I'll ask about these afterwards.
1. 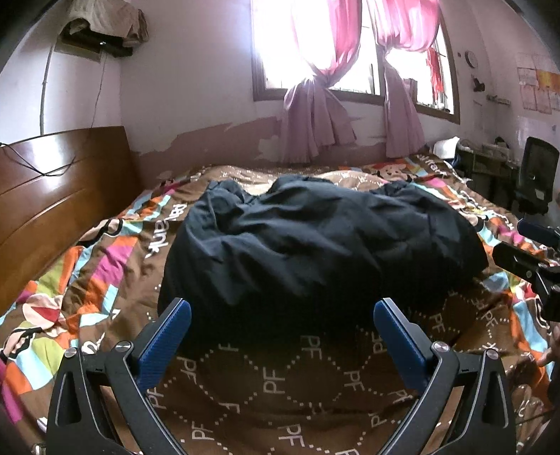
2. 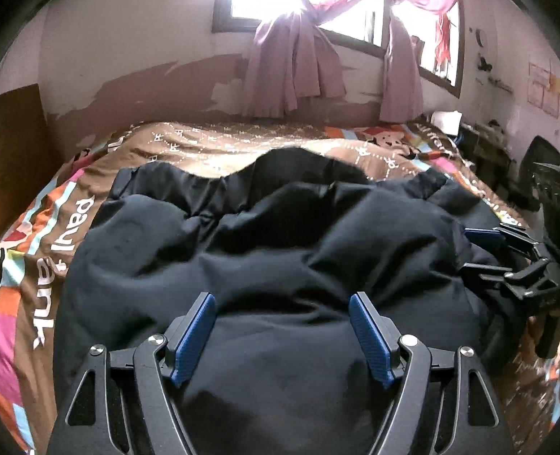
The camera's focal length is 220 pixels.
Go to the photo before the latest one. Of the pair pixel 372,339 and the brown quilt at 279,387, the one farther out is pixel 372,339.
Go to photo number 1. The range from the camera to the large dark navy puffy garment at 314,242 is 25 centimeters.
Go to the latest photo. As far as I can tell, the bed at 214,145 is 57 centimeters from the camera.
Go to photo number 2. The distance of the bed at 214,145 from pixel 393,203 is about 54 centimeters.
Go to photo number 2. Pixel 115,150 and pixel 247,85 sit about 57 centimeters from each other.
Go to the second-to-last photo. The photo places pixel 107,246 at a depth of 48 centimeters.
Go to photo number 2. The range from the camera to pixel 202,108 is 81 centimeters.
